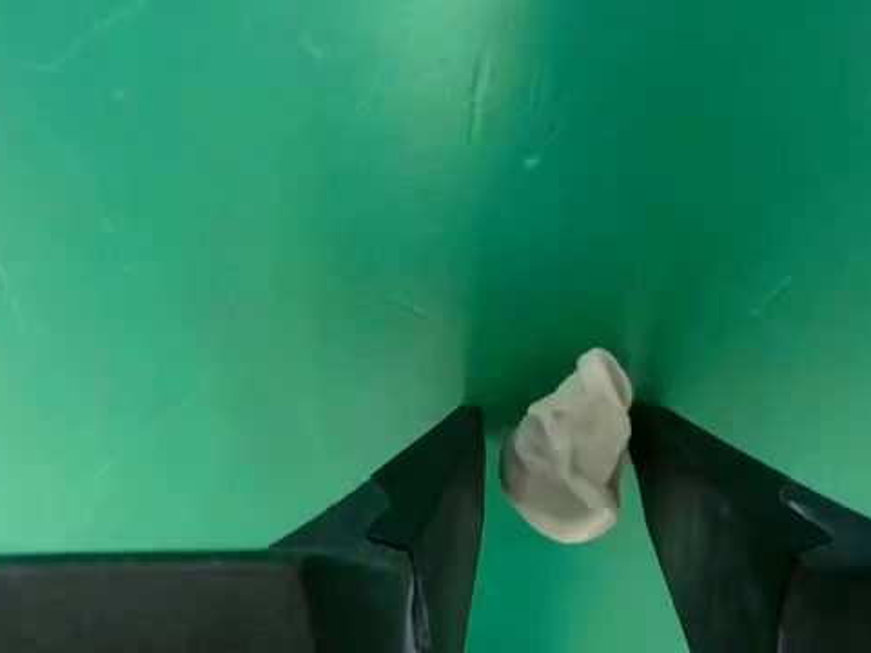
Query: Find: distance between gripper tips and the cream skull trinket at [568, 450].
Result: approx. 13 mm
